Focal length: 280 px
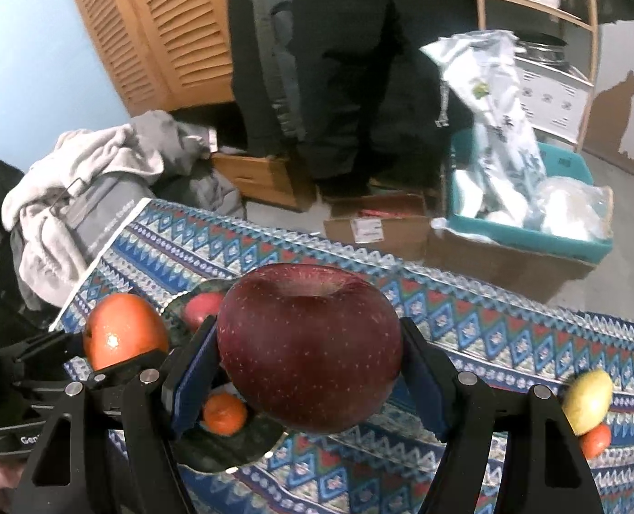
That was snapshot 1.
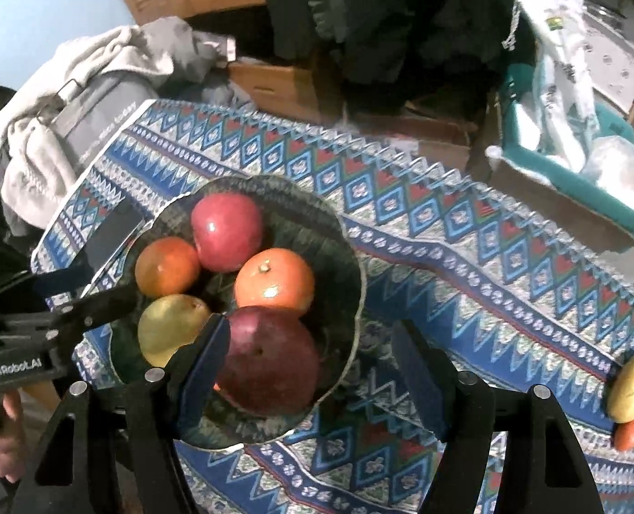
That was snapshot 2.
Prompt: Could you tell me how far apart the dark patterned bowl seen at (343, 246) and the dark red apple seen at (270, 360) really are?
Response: Around 10.0 cm.

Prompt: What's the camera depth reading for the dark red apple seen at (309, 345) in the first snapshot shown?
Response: Around 8.2 cm.

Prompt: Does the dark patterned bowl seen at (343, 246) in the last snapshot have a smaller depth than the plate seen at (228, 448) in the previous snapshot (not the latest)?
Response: Yes.

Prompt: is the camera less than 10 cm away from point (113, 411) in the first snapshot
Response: Yes.

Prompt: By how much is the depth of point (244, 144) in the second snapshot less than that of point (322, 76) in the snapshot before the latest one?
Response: 7.0 cm.

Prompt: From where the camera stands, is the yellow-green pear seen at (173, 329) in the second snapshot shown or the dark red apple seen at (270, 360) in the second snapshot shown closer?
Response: The dark red apple.

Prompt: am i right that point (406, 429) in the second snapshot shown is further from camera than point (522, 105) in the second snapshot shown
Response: No.

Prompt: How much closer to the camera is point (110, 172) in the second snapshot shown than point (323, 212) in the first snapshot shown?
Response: 58.7 cm.

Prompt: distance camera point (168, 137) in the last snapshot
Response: Around 36.1 cm.

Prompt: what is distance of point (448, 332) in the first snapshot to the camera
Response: Around 28.4 cm.

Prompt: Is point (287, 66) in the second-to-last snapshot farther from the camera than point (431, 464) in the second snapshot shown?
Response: Yes.

